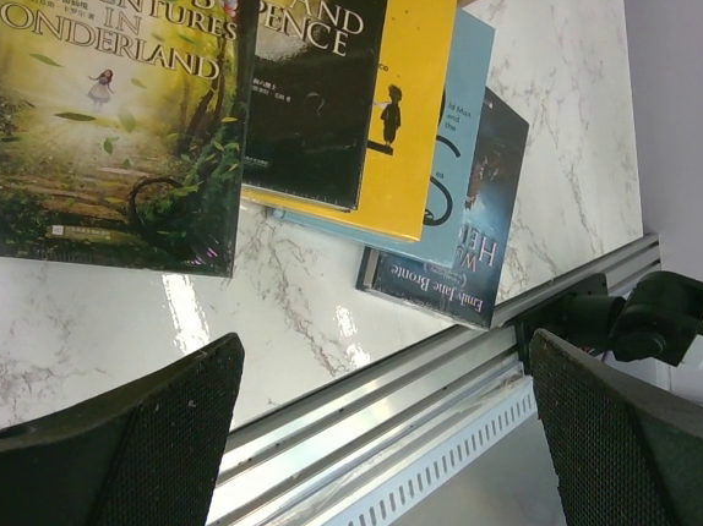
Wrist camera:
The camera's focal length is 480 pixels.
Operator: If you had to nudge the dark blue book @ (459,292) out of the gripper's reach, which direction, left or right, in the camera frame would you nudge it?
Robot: Right
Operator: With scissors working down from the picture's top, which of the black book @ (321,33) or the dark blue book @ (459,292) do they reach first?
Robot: The black book
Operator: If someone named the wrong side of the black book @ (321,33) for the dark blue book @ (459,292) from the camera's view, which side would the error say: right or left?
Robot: Left
